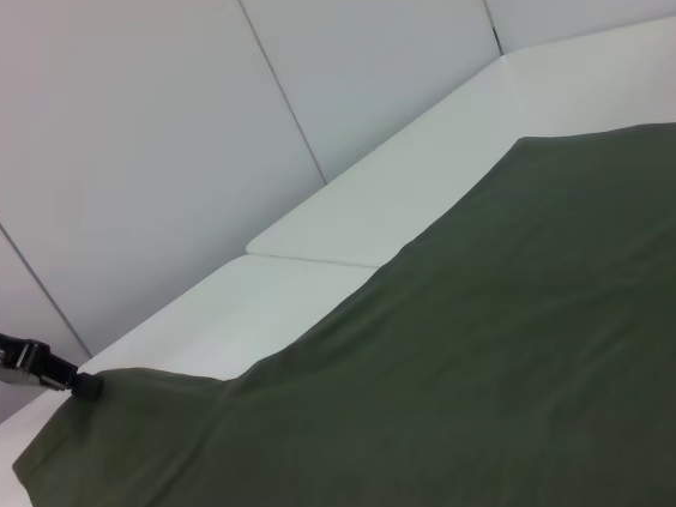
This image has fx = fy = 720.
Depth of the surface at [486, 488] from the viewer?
Roughly 39.7 cm from the viewpoint.
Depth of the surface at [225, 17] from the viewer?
Roughly 95.7 cm from the viewpoint.
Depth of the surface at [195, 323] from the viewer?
Roughly 79.2 cm from the viewpoint.
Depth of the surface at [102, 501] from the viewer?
Roughly 55.0 cm from the viewpoint.
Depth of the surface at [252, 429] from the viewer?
Roughly 54.4 cm from the viewpoint.
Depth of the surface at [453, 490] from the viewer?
Roughly 40.6 cm from the viewpoint.
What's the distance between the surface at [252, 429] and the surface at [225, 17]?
Just about 61.0 cm.
